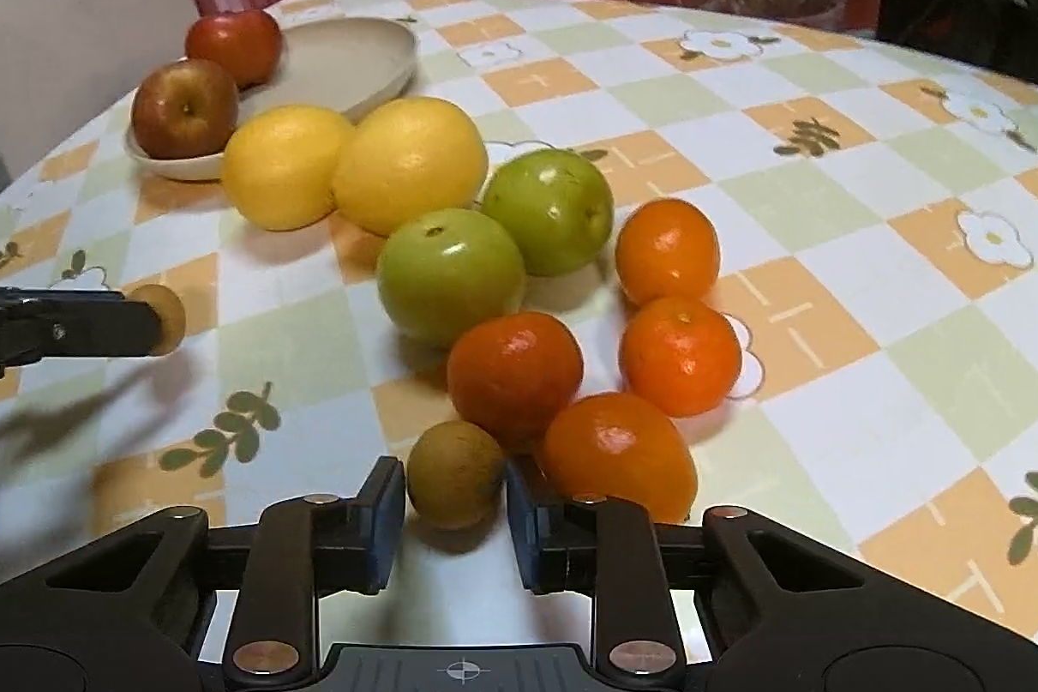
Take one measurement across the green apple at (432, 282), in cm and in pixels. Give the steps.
True size ≈ 4.6 cm
Edges: (386, 311), (509, 236)
Size in pixels = √((509 − 386)² + (311 − 236)²) = 144 px
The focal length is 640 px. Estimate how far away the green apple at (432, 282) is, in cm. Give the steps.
Depth = focal length × true size / size in pixels = 640 × 4.6 / 144 = 20.4 cm
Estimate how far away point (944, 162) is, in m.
0.250
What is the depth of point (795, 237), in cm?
23.0
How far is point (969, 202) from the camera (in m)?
0.226
